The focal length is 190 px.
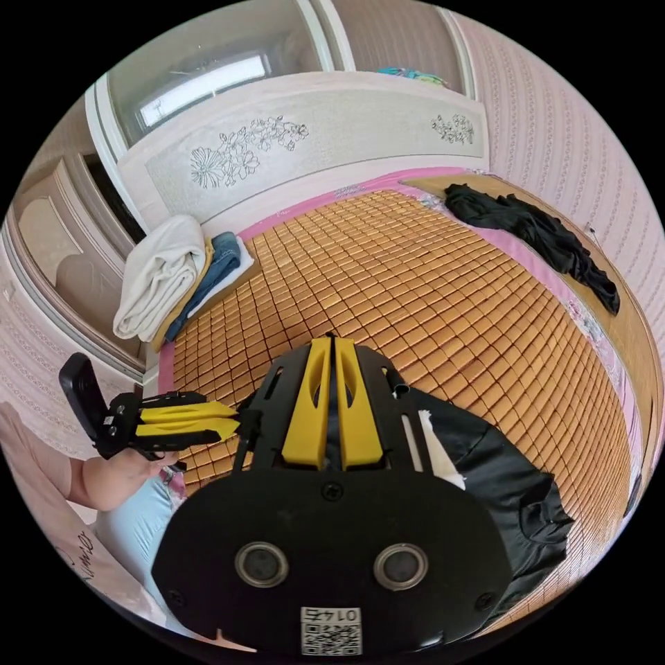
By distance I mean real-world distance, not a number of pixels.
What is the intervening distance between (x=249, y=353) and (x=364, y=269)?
254 mm

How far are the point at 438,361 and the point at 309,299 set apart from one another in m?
0.229

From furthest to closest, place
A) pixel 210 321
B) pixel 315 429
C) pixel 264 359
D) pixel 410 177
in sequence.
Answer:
pixel 410 177 > pixel 210 321 > pixel 264 359 > pixel 315 429

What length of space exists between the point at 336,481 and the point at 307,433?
22 mm

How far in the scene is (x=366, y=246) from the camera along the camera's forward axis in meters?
0.388

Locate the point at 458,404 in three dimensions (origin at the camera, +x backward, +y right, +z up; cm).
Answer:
(-20.2, 15.2, -7.9)

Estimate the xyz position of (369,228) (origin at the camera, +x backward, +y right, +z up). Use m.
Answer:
(-0.424, 0.087, 0.272)

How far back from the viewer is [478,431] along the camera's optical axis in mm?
177

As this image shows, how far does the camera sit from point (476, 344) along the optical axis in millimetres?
234

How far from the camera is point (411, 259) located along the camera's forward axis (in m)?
0.343

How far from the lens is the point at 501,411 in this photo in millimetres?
181

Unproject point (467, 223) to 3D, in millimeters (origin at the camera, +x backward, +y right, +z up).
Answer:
(-392, 358, 312)

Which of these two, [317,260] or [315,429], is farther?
[317,260]

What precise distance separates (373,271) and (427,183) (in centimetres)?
60.4

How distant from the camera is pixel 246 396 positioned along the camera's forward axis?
262 mm

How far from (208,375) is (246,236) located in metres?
0.463

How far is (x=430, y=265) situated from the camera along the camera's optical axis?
326 mm

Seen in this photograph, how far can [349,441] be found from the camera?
0.062 m

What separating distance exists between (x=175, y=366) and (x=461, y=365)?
0.514 m

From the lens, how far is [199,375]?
0.989 ft

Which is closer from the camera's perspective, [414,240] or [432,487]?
[432,487]

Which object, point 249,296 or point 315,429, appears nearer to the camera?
point 315,429

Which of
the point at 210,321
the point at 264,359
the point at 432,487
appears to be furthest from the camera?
the point at 210,321
